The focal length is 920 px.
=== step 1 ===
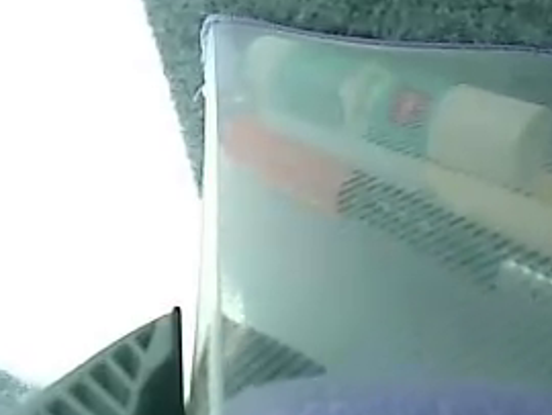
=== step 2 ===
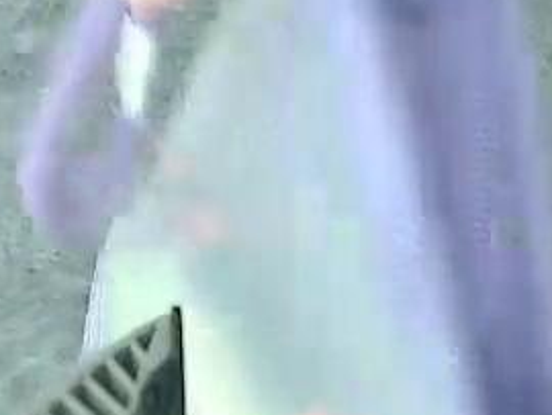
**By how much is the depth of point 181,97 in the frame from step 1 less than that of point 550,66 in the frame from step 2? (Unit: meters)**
0.067

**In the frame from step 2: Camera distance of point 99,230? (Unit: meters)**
0.321

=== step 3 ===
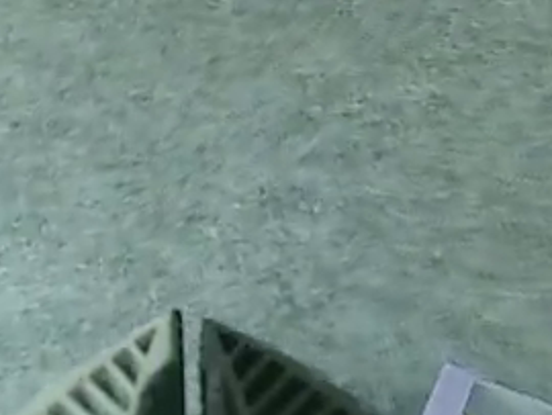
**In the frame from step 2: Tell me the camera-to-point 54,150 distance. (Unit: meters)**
0.330

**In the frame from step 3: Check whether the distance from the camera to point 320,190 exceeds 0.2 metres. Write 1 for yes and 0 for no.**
1

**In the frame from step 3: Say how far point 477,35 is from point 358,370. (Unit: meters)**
0.181

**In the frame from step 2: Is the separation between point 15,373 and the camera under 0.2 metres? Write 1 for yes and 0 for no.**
0

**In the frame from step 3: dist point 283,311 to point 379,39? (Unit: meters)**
0.150

